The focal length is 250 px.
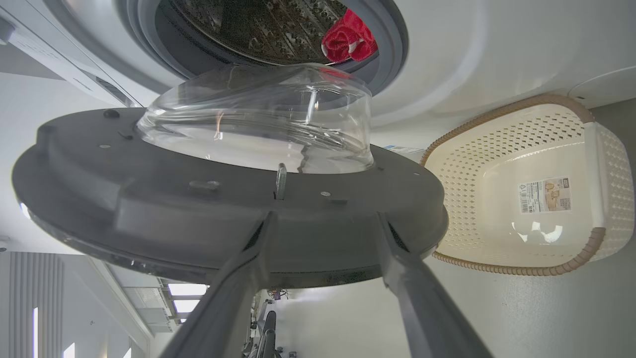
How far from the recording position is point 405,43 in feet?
0.89

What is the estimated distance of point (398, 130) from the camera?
50.1 cm

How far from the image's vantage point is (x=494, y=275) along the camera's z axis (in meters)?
0.49

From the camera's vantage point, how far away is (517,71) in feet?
0.88

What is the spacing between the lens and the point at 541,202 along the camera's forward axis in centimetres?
40.8

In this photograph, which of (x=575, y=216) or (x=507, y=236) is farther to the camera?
(x=507, y=236)

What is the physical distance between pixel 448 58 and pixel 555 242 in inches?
13.64

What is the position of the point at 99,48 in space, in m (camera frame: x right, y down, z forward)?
(-0.291, -0.202, 0.314)

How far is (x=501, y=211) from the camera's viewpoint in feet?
1.57

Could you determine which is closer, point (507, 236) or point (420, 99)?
point (420, 99)

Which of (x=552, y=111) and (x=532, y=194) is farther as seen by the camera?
(x=532, y=194)

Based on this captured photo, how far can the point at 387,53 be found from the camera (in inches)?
11.44

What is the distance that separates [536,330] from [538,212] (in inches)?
7.97

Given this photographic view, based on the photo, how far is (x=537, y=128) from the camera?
371mm

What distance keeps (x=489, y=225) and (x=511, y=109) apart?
0.845 feet

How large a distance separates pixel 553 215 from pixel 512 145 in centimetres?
14.0

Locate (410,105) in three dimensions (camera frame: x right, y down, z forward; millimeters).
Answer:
(157, -159, 407)

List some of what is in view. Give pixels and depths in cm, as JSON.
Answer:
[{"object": "red clothes", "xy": [348, 42], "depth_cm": 38.4}]
